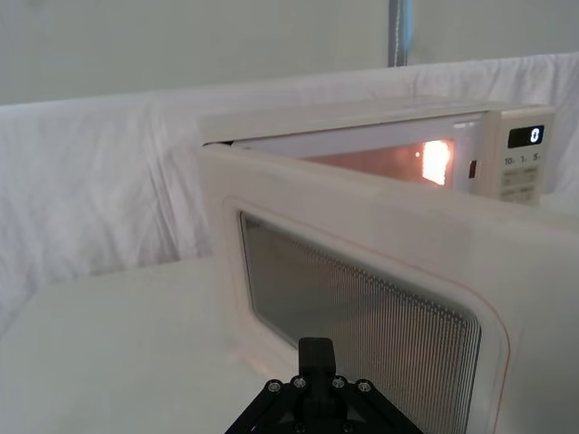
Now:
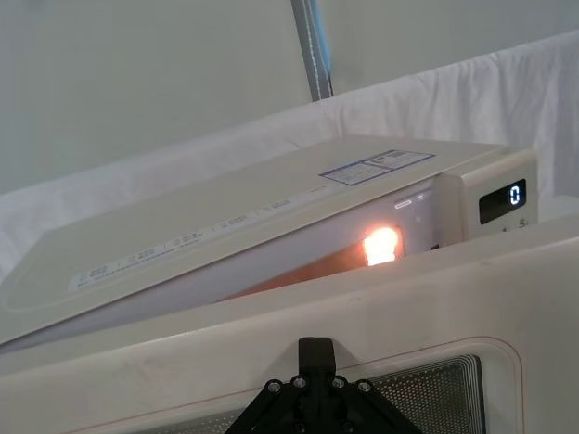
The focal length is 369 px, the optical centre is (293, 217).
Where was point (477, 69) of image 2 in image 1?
[535, 65]
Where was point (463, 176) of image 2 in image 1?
[502, 112]
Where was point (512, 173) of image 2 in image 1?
[536, 119]
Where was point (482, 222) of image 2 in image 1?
[509, 146]
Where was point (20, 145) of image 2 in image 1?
[158, 61]
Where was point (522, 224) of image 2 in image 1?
[536, 158]
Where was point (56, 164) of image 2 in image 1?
[179, 82]
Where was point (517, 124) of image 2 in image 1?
[560, 120]
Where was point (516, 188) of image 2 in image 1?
[536, 130]
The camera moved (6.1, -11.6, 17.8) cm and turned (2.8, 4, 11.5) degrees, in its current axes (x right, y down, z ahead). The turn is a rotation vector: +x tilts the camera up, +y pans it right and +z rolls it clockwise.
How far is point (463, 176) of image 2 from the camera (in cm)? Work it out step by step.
Match in image 1: (502, 112)
Lens distortion: small
Without the rotation = (502, 112) rotated by (-2.8, -4, -11.5) degrees = (445, 99)
Shift in y = 99 - 176 = -77 px
Pixels from centre = 99 - 217 = -118 px
Depth = (focal length * move down - pixels from centre * move ahead) / shift = (369 * (-11.6) - (-118) * 17.8) / (-77) = (-4280.4 - (-2100.4)) / (-77) = -2180 / (-77) = 28.3 cm
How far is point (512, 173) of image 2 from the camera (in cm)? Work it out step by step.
Match in image 1: (536, 119)
Lens distortion: small
Without the rotation = (536, 119) rotated by (-2.8, -4, -11.5) degrees = (477, 100)
Shift in y = 100 - 173 = -73 px
Pixels from centre = 100 - 217 = -117 px
Depth = (focal length * move down - pixels from centre * move ahead) / shift = (369 * (-11.6) - (-117) * 17.8) / (-73) = (-4280.4 - (-2082.6)) / (-73) = -2197.8 / (-73) = 30.1 cm
